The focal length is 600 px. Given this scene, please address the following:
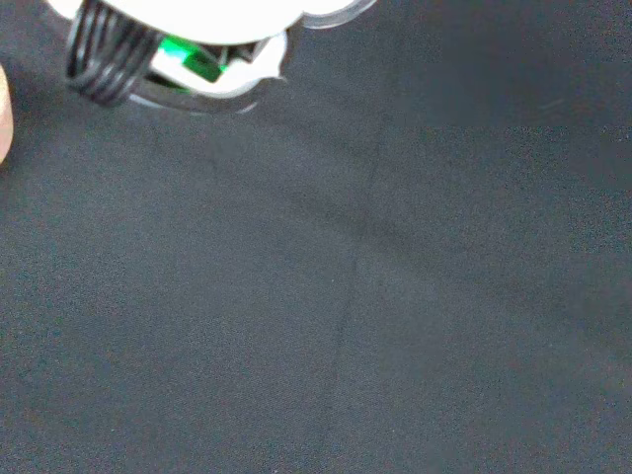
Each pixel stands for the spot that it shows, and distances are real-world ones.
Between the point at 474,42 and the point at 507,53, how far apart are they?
0.03m

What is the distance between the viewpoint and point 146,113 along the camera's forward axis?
0.32 meters

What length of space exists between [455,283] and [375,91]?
13.4 cm

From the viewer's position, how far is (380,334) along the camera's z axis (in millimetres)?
319

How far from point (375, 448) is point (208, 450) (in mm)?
81

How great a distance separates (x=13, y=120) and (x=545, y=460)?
0.32 metres

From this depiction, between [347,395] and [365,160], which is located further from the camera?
[365,160]

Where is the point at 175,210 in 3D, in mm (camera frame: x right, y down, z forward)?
(-72, -14, 303)

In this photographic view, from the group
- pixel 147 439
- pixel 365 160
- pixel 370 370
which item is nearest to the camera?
pixel 147 439

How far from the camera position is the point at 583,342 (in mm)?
369

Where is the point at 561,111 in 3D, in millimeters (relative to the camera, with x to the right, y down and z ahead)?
(180, -94, 452)

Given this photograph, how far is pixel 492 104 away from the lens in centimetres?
42.6

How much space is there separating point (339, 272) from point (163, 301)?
9.4cm

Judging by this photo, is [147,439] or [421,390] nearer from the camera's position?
[147,439]

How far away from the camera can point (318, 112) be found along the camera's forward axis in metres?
0.36

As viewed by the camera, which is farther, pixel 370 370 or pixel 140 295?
pixel 370 370

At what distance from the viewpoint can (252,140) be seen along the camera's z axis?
0.34 m

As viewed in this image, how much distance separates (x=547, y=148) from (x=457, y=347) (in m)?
0.18

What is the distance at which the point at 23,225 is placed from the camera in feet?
0.89

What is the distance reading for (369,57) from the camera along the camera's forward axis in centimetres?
39.9

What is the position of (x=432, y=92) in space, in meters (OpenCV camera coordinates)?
(0.076, -0.098, 0.408)

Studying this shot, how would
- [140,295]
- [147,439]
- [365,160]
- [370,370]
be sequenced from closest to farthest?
[147,439] < [140,295] < [370,370] < [365,160]

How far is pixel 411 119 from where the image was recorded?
39.0 centimetres
